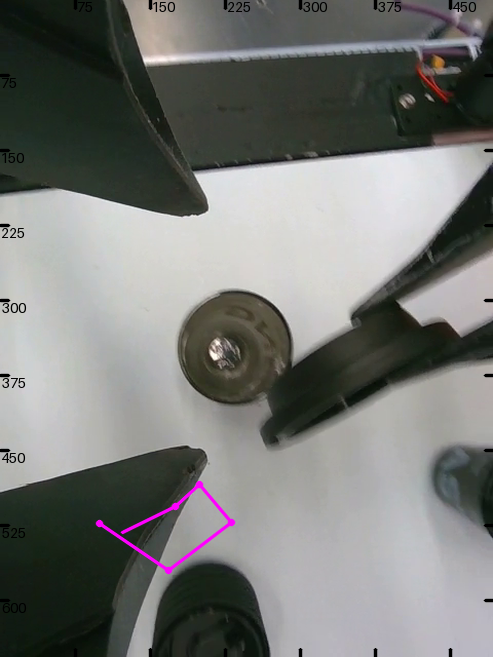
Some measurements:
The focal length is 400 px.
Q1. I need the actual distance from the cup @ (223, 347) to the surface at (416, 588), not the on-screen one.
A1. 12.6 in

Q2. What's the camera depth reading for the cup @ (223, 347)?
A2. 12.0 in

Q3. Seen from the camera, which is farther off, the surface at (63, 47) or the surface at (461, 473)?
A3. the surface at (461, 473)

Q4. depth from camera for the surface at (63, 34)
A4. 2.4 in

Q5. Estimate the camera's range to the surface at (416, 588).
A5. 15.5 in

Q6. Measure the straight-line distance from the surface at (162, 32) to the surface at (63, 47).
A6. 18.3 in

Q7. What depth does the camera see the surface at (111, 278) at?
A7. 15.4 in

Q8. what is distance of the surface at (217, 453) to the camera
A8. 15.1 in

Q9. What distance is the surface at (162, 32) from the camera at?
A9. 16.9 in

